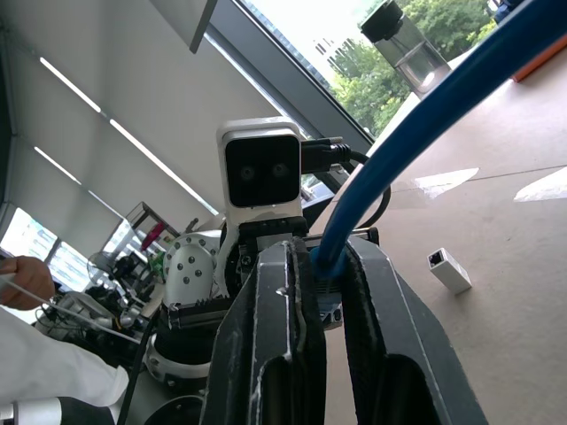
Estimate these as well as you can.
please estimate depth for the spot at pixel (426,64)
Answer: 57.6 cm
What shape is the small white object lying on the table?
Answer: A short, hollow rectangular block
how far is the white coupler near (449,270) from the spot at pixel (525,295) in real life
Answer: 5.5 cm
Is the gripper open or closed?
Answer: It is mostly closed, with its jaws pinched around the end of something blue.
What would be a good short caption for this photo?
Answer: Robot gripper holding a blue cable by a window
